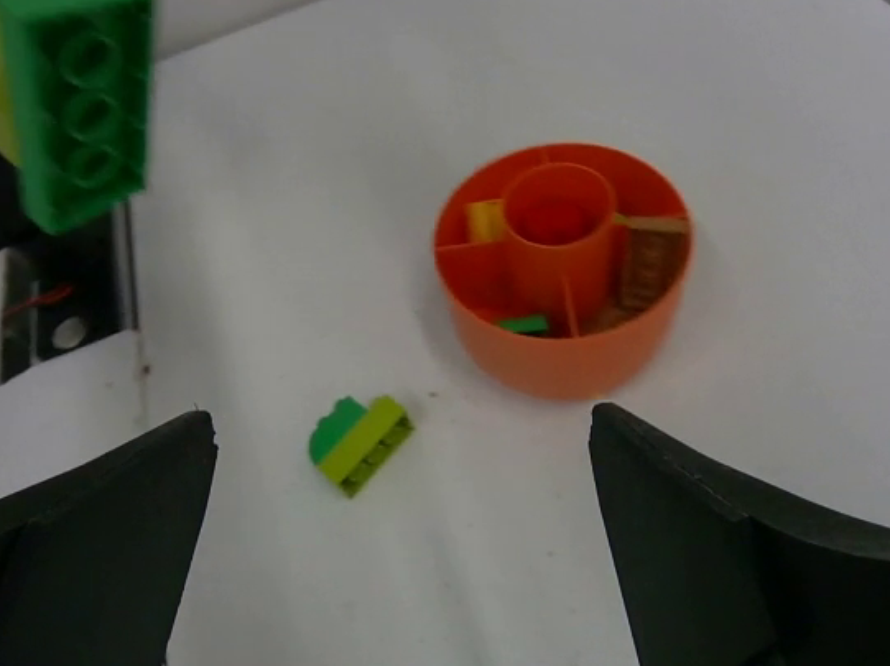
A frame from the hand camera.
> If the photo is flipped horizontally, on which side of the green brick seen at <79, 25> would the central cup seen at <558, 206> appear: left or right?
Left.
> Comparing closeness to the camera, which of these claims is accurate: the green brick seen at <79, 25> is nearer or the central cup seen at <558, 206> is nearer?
The green brick is nearer.
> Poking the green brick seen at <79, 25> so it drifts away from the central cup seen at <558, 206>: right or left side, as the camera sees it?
Right.
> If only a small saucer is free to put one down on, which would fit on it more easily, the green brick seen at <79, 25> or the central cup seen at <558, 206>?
The green brick.
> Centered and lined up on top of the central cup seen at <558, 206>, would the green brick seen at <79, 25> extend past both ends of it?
No.
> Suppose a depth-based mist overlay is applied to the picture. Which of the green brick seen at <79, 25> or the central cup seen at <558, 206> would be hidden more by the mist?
The central cup.
